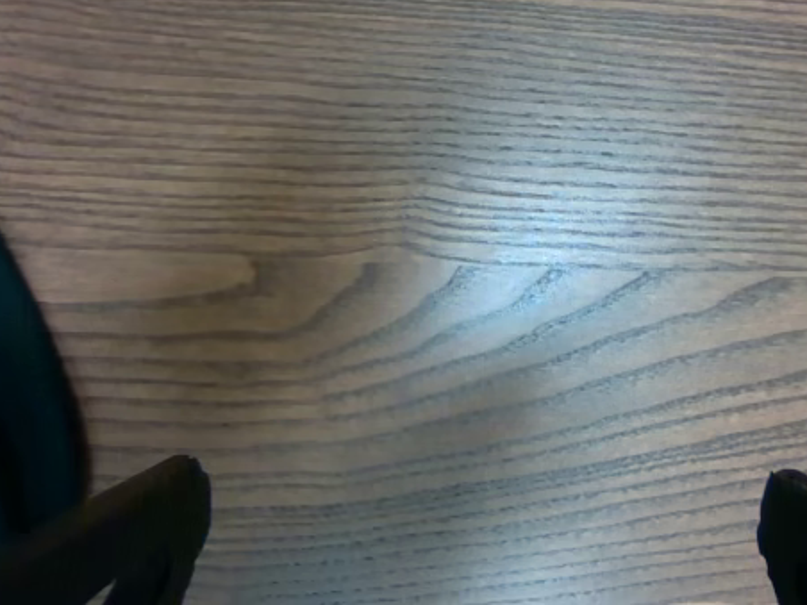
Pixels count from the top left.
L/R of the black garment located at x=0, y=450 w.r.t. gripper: left
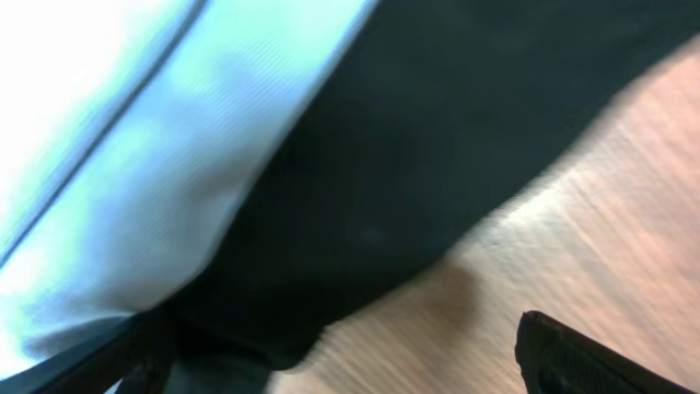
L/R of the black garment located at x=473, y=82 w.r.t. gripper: right
